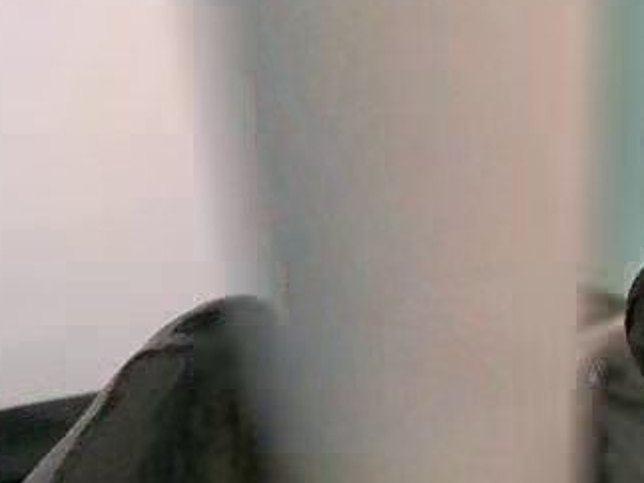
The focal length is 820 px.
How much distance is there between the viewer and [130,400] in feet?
0.24

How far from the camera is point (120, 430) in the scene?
7.1 cm

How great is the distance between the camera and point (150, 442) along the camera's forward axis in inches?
2.73

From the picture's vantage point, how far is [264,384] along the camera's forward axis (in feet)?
0.30

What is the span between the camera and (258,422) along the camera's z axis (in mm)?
90
